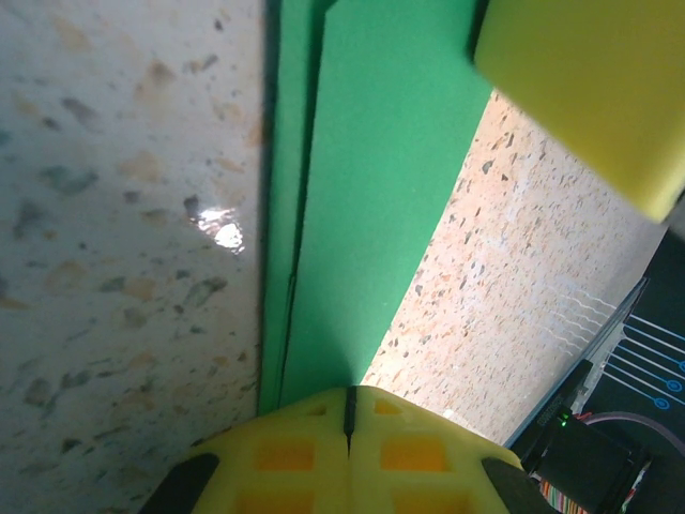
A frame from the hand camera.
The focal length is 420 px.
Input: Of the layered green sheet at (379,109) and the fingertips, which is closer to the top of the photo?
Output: the layered green sheet at (379,109)
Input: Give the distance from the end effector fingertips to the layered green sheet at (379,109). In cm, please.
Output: 6.4 cm
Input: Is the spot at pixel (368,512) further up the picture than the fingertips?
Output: no
